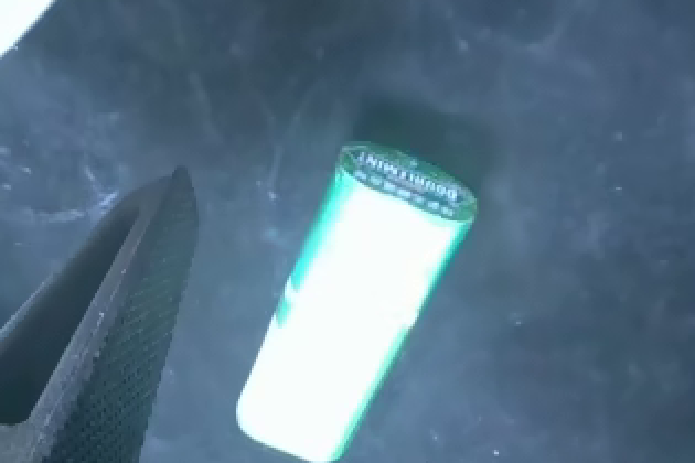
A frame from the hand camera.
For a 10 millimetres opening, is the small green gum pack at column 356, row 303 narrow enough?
No
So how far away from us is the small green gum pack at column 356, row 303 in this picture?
158 millimetres
